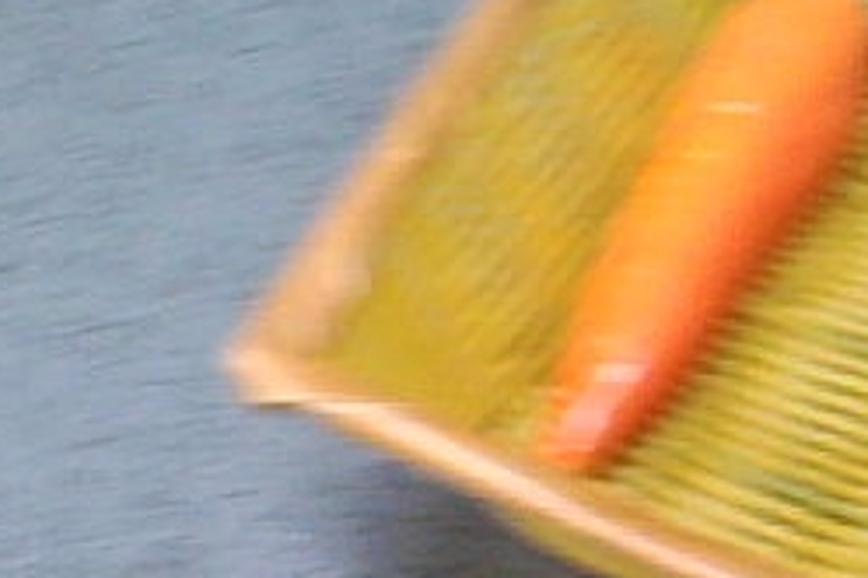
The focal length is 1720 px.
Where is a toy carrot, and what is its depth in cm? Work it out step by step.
Location: (771, 99)
Endpoints: (683, 76), (834, 171)
Apparent size = sqrt((834 - 683)**2 + (171 - 76)**2) = 178 px
Physical size ~ 4.0 cm
Depth = focal length * physical size / apparent size = 1720 * 4.0 / 178 = 38.7 cm
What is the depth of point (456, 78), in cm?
35.2
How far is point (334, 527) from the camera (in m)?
0.363
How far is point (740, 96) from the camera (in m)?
0.383
